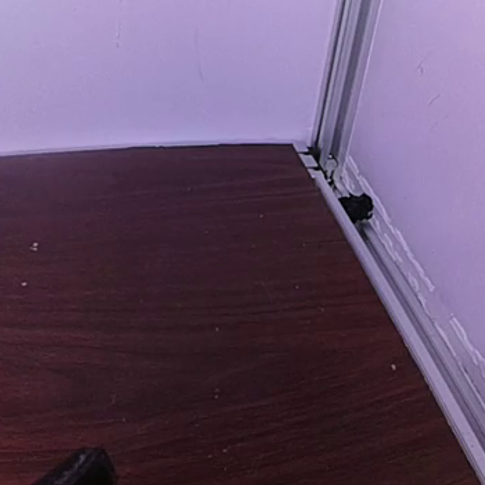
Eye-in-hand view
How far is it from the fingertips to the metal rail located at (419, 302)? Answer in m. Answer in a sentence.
The distance separating the metal rail located at (419, 302) from the fingertips is 0.262 m.
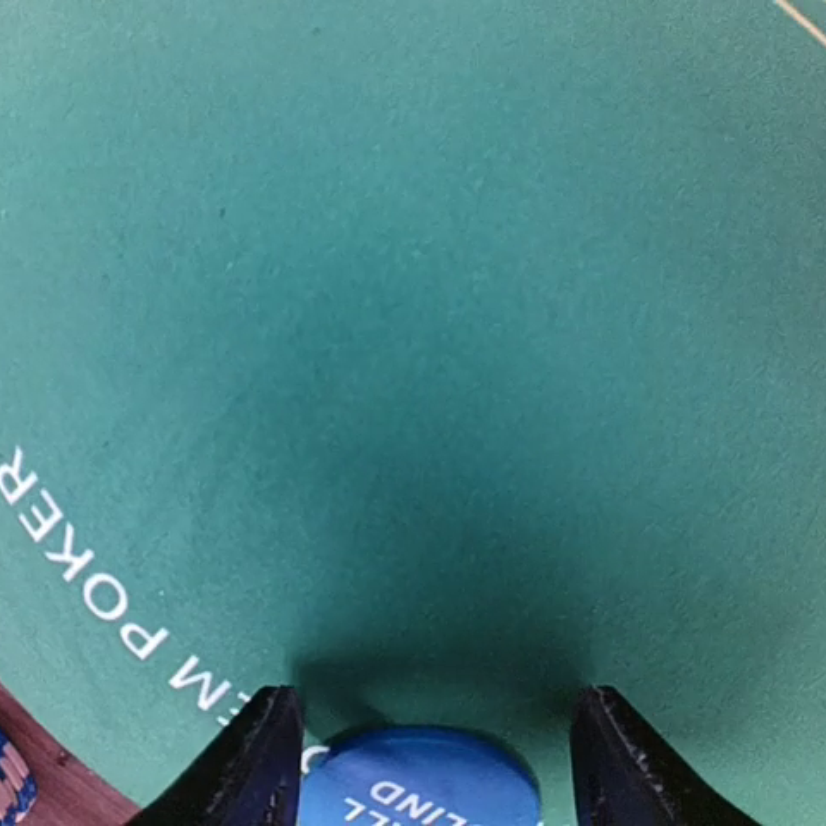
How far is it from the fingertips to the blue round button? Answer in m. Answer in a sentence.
The distance separating the blue round button from the fingertips is 0.017 m.
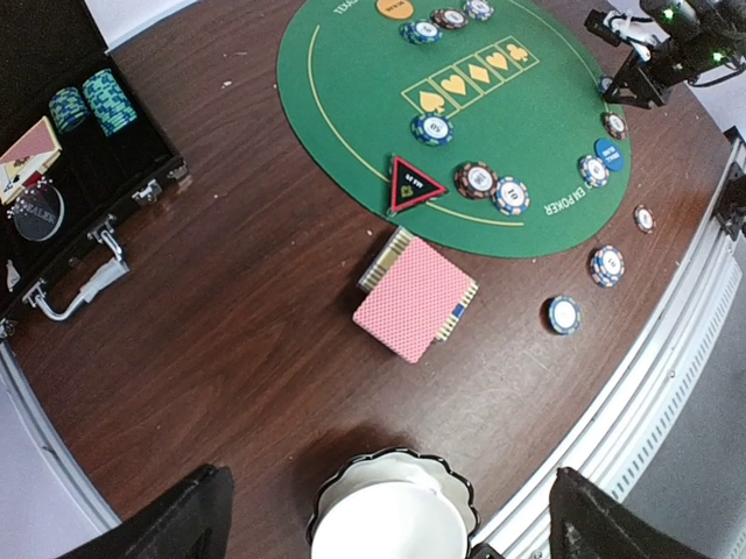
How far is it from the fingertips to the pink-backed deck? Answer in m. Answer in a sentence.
The distance separating the pink-backed deck from the fingertips is 0.235 m.
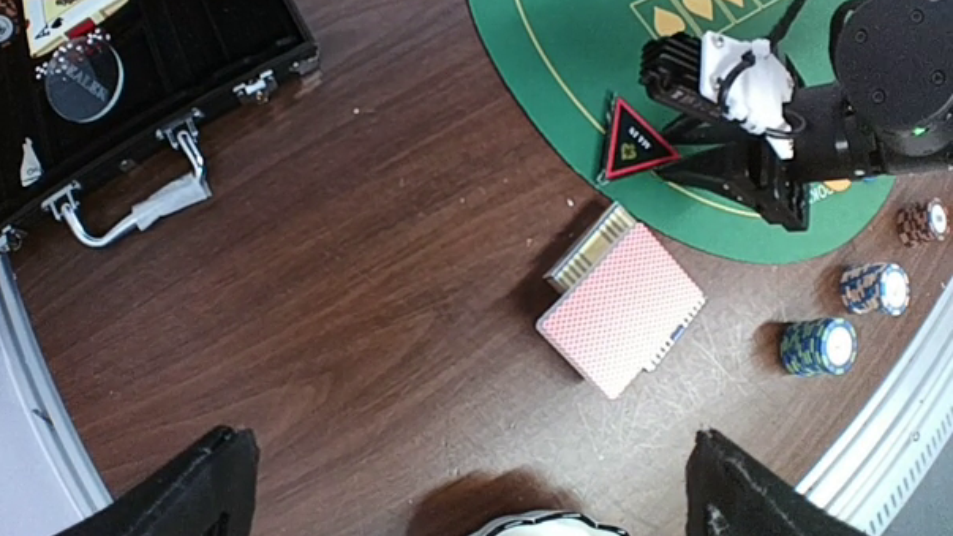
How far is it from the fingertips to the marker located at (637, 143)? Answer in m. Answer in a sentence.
The distance separating the marker located at (637, 143) from the fingertips is 0.296 m.
